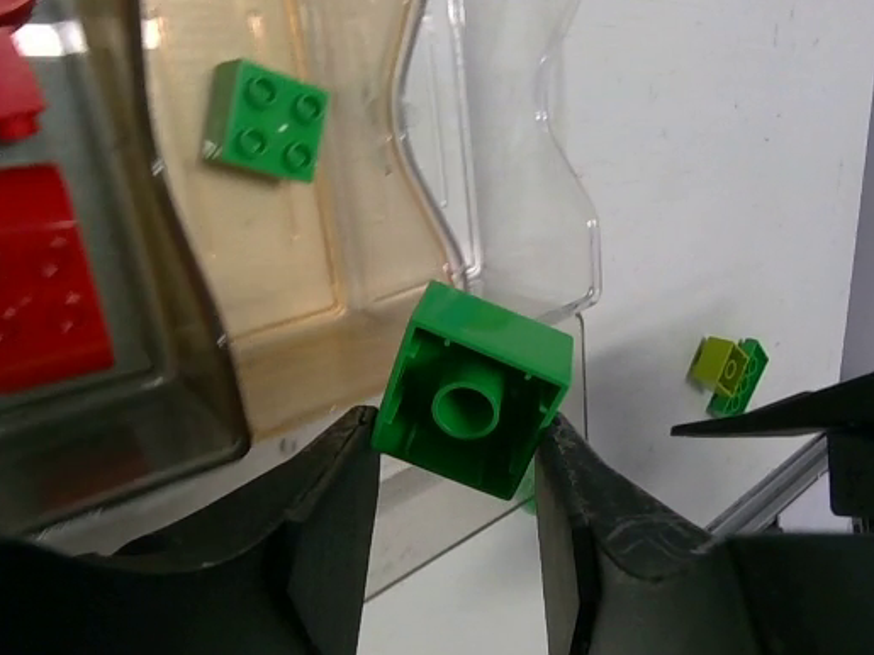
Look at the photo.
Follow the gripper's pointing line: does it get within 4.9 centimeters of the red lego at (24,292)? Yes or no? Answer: no
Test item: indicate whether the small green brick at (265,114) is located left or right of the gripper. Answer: To reach the small green brick at (265,114), the hand has to go left.
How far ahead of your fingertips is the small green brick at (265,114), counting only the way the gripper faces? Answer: Looking down the gripper's axis, the fingertips are behind the small green brick at (265,114) by 10.7 centimeters.
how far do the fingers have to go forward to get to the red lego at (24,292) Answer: The forward distance from the fingertips along the approach axis to the red lego at (24,292) is 4.1 centimeters.
